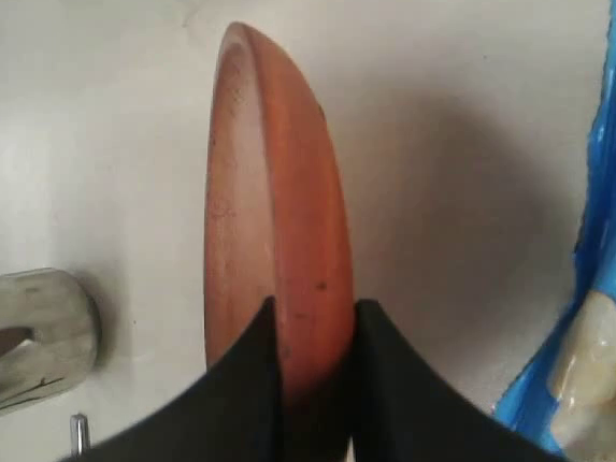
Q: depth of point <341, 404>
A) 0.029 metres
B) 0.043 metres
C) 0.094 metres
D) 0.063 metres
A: C
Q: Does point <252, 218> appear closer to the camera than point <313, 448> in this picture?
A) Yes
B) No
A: B
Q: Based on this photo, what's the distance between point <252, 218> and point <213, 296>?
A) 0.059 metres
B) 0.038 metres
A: B
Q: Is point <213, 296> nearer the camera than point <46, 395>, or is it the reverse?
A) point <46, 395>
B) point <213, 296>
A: B
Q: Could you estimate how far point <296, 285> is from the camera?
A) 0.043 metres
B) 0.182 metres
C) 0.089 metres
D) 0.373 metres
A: C
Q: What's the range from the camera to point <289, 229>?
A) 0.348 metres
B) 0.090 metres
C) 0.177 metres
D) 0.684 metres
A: B
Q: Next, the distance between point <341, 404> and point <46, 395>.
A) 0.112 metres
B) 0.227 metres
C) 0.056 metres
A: B
